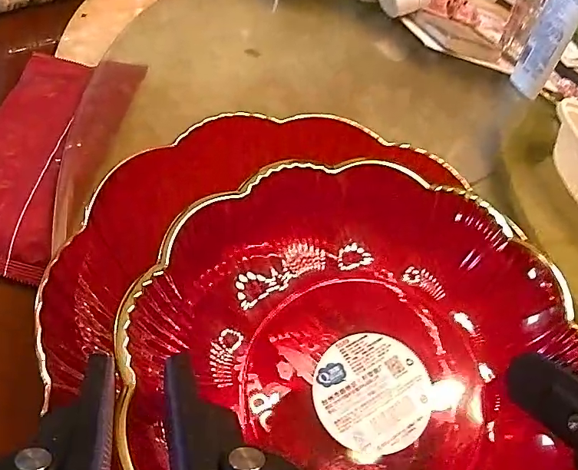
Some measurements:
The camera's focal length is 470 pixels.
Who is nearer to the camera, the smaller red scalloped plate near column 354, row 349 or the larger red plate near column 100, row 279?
the larger red plate
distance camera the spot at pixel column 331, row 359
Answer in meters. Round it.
around 0.16 m
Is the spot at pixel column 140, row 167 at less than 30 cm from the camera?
yes
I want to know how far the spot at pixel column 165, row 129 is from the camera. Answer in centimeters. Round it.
around 28 cm
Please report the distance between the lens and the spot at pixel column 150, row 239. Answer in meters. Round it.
around 0.15 m
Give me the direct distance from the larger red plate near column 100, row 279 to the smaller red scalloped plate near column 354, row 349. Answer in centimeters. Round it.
around 9 cm
